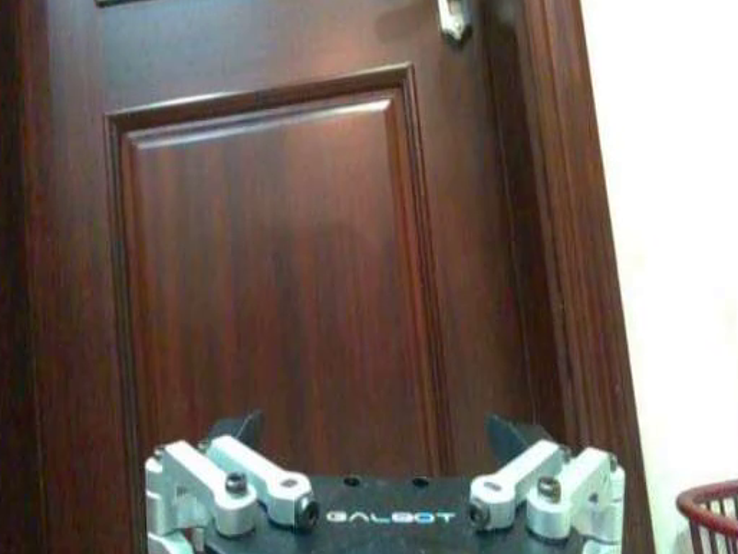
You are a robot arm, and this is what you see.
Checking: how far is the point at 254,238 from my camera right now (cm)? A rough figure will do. Approximately 66 cm.
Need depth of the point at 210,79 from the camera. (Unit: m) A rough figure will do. Approximately 0.67 m.
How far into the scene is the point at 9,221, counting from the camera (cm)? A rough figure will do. Approximately 61 cm.
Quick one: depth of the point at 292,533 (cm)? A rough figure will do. Approximately 13 cm.
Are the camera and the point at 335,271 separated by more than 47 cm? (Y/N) Y.
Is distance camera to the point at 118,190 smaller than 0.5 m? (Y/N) N.
